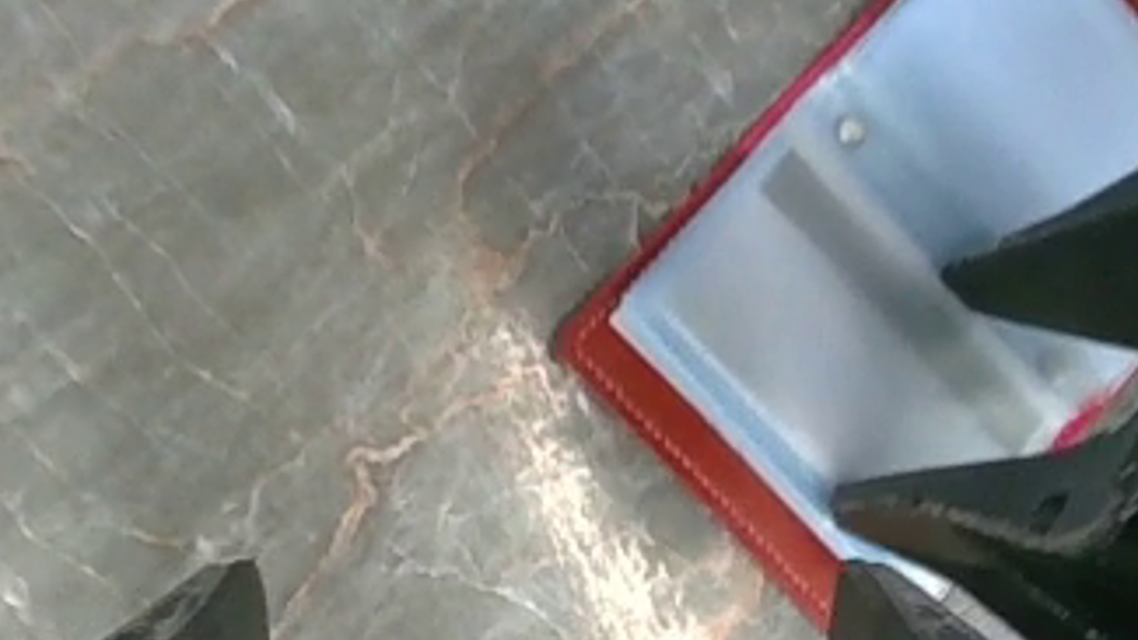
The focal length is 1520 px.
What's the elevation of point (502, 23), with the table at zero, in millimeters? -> 0
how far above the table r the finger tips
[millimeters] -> 155
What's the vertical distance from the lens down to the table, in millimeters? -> 298
